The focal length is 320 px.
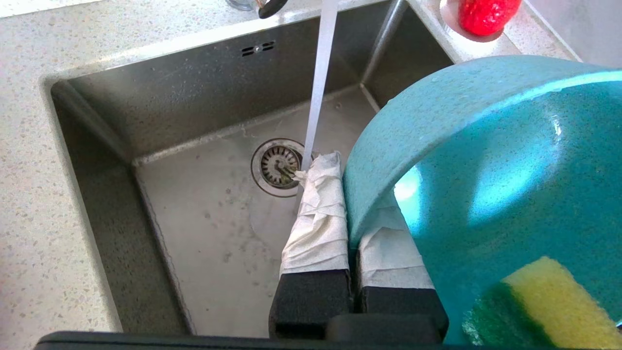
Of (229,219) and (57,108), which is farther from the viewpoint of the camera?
(229,219)

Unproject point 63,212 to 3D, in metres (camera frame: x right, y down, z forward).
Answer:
(-0.229, 0.031, 0.289)

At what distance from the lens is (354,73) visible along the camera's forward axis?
0.631m

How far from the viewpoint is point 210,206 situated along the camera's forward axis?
21.07 inches

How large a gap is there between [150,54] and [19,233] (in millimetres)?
231

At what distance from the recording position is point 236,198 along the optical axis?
54.9cm

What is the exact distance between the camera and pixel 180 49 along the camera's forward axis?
0.390m

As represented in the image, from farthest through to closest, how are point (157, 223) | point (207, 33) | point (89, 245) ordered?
point (157, 223) > point (207, 33) > point (89, 245)

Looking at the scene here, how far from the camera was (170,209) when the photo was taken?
52.0cm

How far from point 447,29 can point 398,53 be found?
0.325ft

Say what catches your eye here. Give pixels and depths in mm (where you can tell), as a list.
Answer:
- steel sink [203,234]: 516 mm
- bowl [485,184]
- drain strainer [277,166]: 588 mm

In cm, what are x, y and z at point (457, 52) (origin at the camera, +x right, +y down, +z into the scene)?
(21.1, -18.4, 45.4)

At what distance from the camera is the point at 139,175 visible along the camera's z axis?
0.531 m

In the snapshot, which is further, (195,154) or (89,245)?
(195,154)

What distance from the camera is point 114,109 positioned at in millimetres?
420

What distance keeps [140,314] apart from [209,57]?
0.323 meters

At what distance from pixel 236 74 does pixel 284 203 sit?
0.752 feet

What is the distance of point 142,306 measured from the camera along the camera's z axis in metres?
0.339
